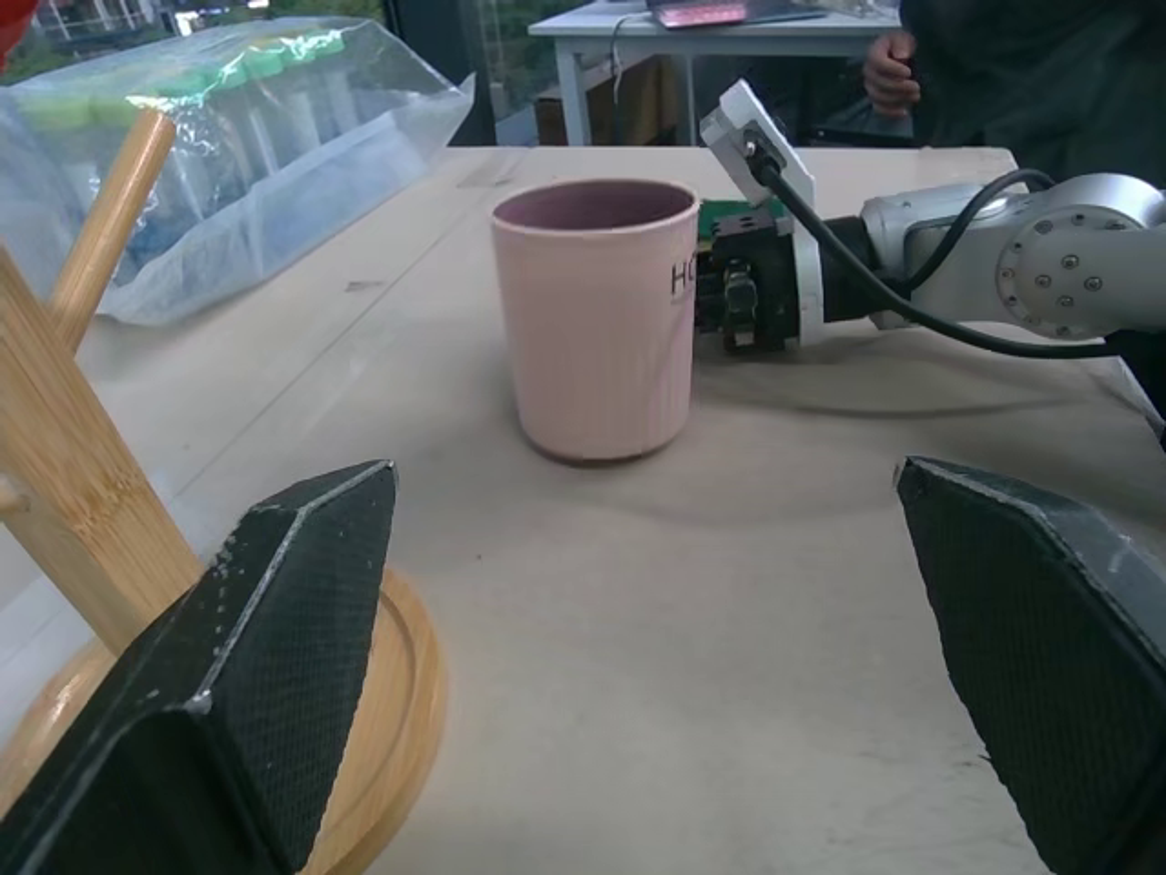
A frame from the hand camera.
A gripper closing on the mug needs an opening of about 2.9 inches.
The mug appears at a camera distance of 10.4 inches.
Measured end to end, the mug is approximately 4.6 inches.
